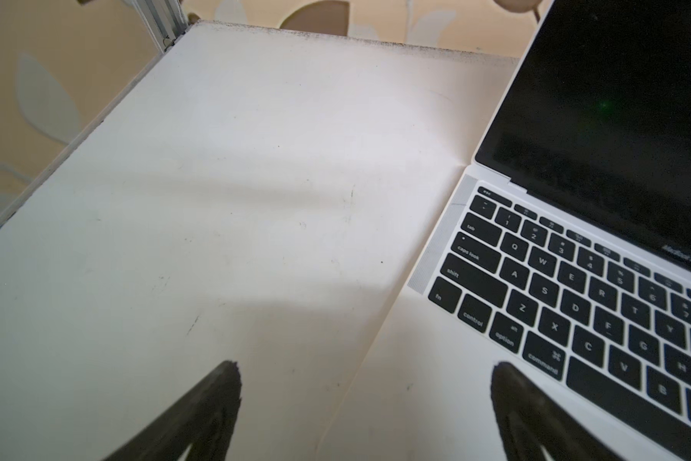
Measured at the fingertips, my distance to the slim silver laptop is 15 cm.
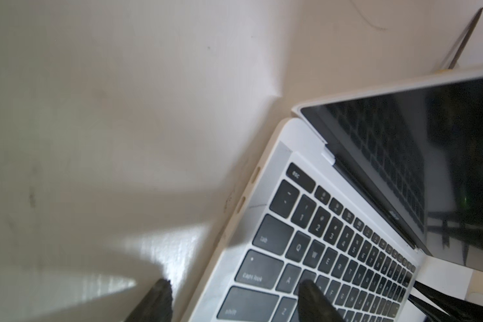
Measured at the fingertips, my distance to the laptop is 10 cm.
